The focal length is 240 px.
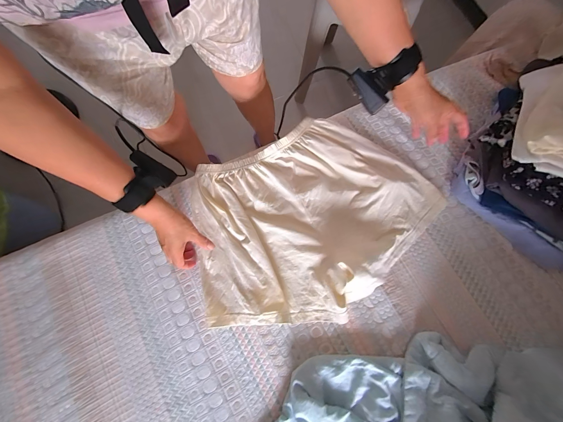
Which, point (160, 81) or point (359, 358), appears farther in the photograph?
point (160, 81)

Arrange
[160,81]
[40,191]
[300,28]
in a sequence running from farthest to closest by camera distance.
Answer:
1. [300,28]
2. [40,191]
3. [160,81]

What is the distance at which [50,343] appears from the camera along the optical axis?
44.8 cm

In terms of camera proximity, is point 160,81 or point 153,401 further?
point 160,81

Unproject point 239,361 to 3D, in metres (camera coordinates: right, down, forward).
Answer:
(-0.076, 0.270, 0.439)

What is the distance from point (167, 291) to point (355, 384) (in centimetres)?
37.4

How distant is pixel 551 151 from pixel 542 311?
29.6 cm

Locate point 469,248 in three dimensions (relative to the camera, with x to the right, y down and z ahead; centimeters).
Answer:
(36.4, 7.2, 47.3)

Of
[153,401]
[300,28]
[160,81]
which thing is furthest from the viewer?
[300,28]

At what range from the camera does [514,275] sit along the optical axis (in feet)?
1.516

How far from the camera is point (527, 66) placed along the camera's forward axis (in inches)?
21.14

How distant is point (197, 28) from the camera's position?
432 millimetres

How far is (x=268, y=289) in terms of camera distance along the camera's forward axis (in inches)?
17.60

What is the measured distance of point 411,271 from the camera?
466 millimetres

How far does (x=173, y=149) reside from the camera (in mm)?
664

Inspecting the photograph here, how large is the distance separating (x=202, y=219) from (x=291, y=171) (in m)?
0.207

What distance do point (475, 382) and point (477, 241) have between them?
0.244 meters

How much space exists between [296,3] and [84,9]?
1175 millimetres

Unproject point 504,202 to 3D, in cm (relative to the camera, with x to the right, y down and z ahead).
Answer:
(40.4, -1.6, 44.2)

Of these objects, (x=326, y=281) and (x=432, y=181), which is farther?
(x=432, y=181)

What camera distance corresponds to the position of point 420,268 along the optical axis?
1.530ft

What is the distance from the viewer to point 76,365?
437 mm

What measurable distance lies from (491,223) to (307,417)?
0.486m
